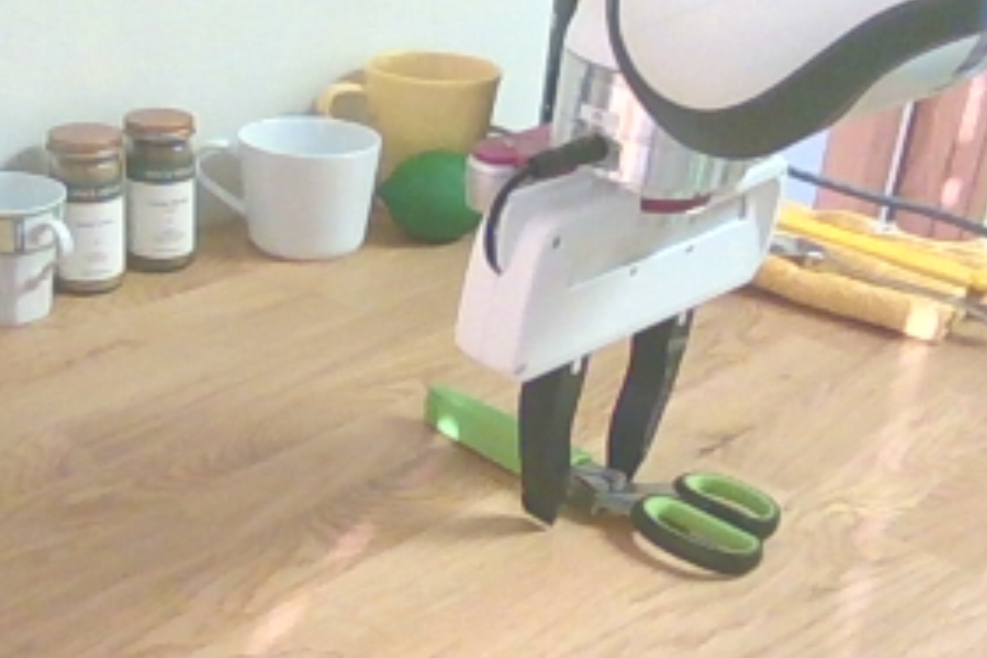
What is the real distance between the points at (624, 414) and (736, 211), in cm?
11.8
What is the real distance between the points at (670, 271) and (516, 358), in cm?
10.6
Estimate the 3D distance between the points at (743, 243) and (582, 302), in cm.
12.8
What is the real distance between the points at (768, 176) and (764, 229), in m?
0.03
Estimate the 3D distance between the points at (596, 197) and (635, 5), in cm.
13.1
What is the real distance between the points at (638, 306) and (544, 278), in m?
0.08
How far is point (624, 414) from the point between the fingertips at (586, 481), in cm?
4.2
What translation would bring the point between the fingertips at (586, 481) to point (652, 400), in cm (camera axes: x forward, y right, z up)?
-0.3, 3.3, 4.1
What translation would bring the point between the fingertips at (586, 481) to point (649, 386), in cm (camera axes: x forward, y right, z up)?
-0.4, 3.1, 4.8
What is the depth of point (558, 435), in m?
0.63
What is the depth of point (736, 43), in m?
0.42
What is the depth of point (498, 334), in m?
0.56
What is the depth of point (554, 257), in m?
0.55
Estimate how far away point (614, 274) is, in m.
0.59
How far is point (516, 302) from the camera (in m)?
0.55
